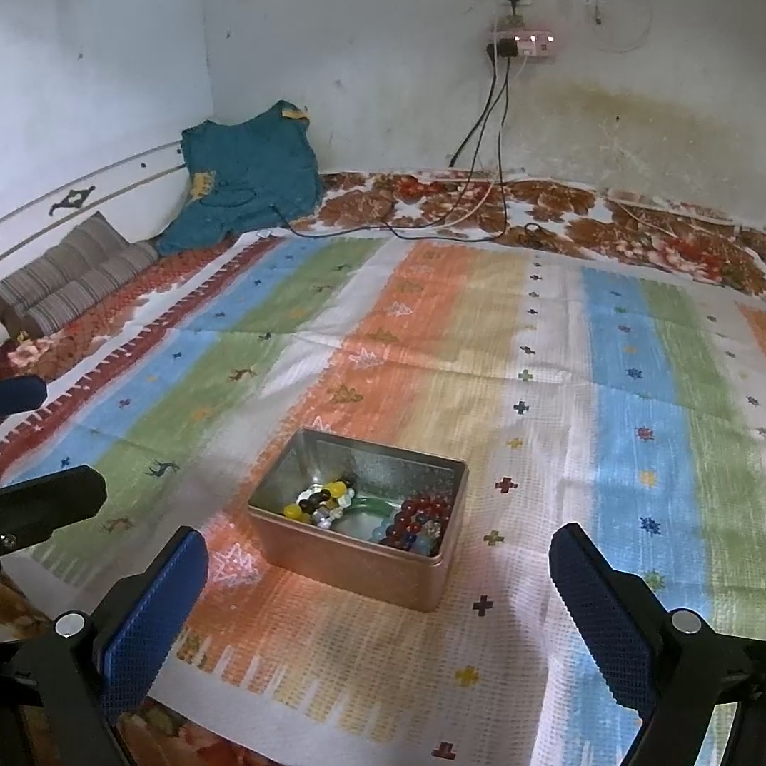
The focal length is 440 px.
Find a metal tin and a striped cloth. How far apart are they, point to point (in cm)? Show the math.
Metal tin: pixel (365, 567), depth ≈ 27.6 cm
Striped cloth: pixel (726, 452), depth ≈ 37.6 cm
Gap across the image ≈ 39.3 cm
Depth gap = 37.6 - 27.6 = 10.0 cm
Straight-line distance = √(gap across the image² + depth gap²) = √(39.3² + 10.0²) = 40.6 cm
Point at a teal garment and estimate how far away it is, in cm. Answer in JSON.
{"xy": [253, 175], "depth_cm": 99.8}
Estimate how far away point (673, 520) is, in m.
0.328
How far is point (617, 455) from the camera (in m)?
0.389
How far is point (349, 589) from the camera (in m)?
0.303
